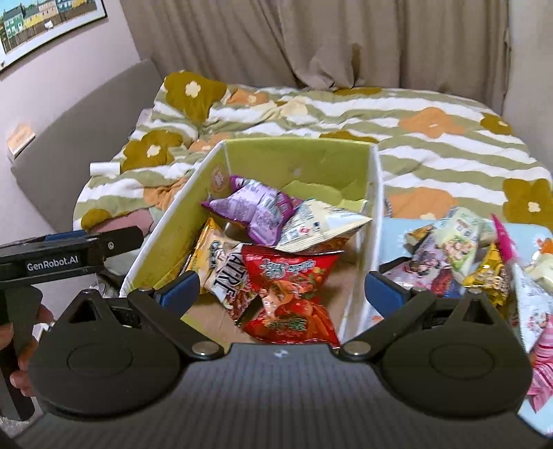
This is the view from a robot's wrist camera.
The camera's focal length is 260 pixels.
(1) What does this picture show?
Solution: It shows a black gripper in front of an open box of shiny wrapped packages, with more packages beside it and a bed behind.
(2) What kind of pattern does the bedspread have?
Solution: It has wavy green and white stripes with large flowers in mustard yellow and orange.
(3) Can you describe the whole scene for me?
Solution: A black gripper with blue-tipped parts is held in front of an open box containing several shiny wrapped packages. More colorful packages lie on a light blue surface to the right. Behind them are a bed with a floral striped cover, a grey headboard and brownish curtains.
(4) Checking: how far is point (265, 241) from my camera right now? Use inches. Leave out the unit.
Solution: 13.6
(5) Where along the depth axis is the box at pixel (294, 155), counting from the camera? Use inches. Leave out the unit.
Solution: 15.5
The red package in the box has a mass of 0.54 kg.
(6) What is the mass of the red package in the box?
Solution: 0.54 kg
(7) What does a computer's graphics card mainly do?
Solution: It processes and produces the images that are shown on the screen.
